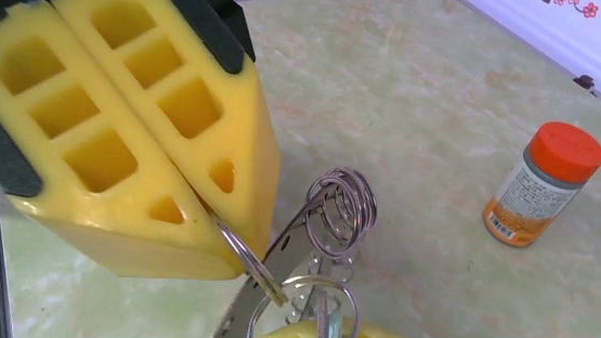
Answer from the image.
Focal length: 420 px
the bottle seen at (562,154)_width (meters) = 0.05
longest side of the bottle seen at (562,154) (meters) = 0.12
